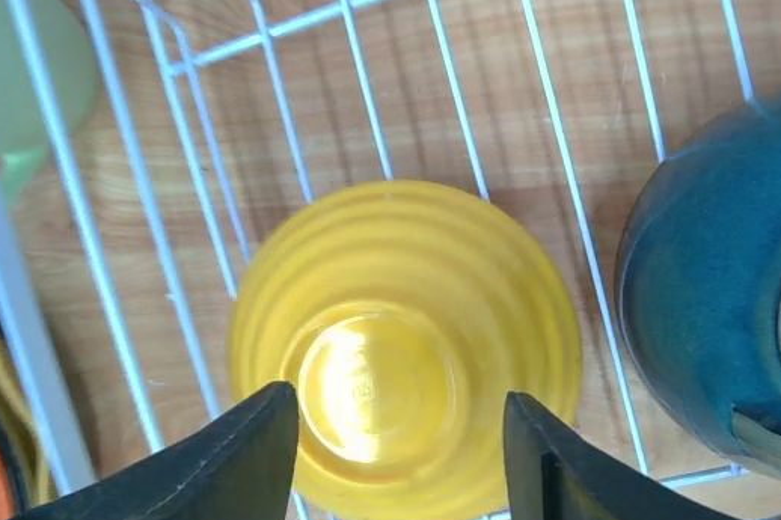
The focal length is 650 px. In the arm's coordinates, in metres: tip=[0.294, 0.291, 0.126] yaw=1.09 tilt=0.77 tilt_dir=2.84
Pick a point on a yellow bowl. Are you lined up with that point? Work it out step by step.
Yellow bowl: pixel (404, 311)
Where the gripper would land if lowered straight down: (420, 375)
Error right in the image ~ -0.004 m
Error up in the image ~ 0.017 m
Image right, in the arm's axes = (cos(yaw), sin(yaw)) = (cos(1.09), sin(1.09)) = (0.462, 0.887)
Image up, in the arm's axes = (-sin(yaw), cos(yaw)) = (-0.887, 0.462)
Move = error right * image right + error up * image up = -0.004 * (0.462, 0.887) + 0.017 * (-0.887, 0.462) = (-0.017, 0.004) m
Target = tip + move = (0.294, 0.291) + (-0.017, 0.004) = (0.277, 0.295) m
Distance to move = sqrt((-0.017)**2 + 0.004**2) = 0.017 m
Lined up (within 0.02 m)? 0.017 < 0.02, so yes
